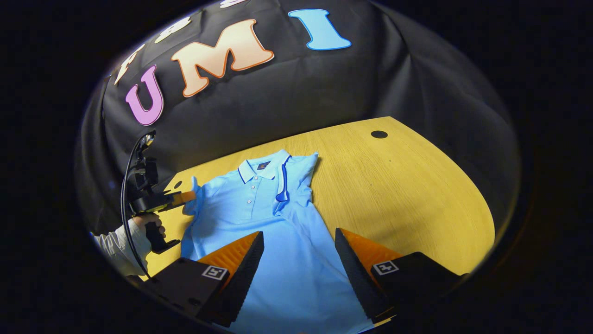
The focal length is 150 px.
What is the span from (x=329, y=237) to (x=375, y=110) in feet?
1.914

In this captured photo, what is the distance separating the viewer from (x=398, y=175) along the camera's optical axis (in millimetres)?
274

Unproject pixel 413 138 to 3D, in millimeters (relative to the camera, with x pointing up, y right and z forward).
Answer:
(115, 371, 356)

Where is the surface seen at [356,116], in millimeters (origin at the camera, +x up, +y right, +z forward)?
(246, 237, 526)

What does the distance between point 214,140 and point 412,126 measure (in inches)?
37.02

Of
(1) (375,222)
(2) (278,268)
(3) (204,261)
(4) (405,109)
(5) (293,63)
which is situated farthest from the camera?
(4) (405,109)

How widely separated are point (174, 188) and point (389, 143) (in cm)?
86.2

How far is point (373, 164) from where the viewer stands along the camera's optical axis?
1.060 feet

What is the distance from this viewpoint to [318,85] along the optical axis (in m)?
0.425

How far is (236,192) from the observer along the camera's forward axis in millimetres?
366

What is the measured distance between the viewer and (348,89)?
0.442 m

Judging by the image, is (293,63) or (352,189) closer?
(352,189)

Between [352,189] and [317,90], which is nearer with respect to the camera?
[352,189]

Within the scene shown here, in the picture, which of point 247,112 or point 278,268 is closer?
point 278,268

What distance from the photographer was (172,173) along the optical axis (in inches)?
22.38

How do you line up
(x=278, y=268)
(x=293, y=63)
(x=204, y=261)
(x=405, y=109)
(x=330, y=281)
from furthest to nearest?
(x=405, y=109)
(x=293, y=63)
(x=278, y=268)
(x=330, y=281)
(x=204, y=261)

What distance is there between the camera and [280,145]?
20.44 inches

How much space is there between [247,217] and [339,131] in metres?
0.421

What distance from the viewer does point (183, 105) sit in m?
0.388

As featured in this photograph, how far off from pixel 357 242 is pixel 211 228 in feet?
1.039

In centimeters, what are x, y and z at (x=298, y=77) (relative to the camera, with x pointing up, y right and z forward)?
(35.1, 0.5, 40.1)

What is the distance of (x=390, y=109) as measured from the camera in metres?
0.513

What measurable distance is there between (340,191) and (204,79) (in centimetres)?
58.1
